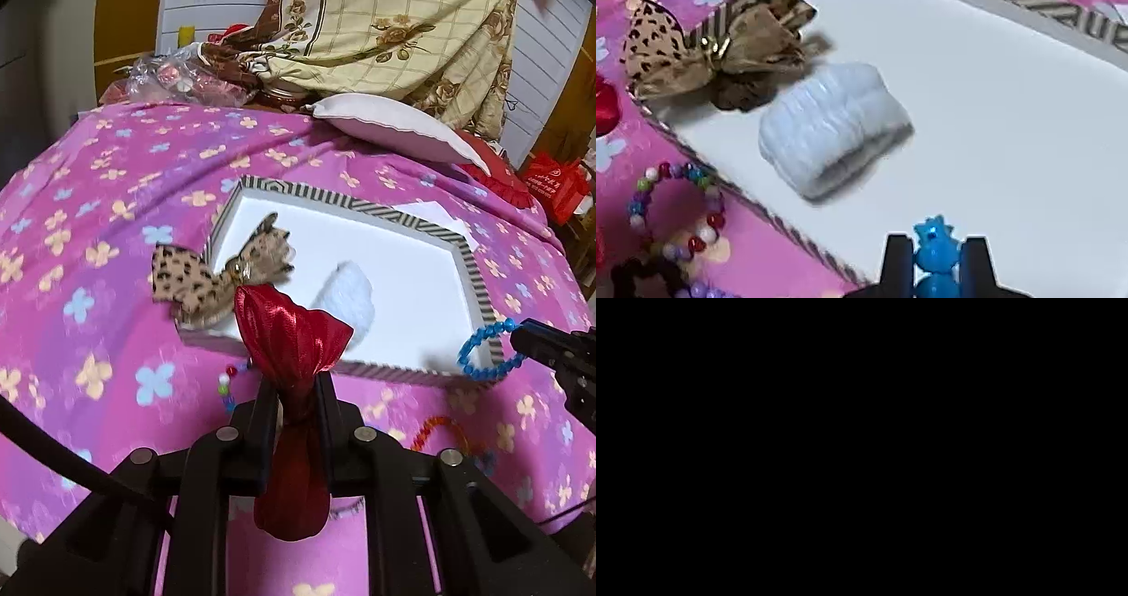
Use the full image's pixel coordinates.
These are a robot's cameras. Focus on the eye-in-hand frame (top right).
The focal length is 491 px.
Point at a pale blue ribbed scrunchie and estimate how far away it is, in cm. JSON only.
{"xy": [835, 131], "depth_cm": 24.8}
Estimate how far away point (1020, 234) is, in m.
0.256
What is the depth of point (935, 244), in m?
0.129
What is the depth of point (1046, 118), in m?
0.304
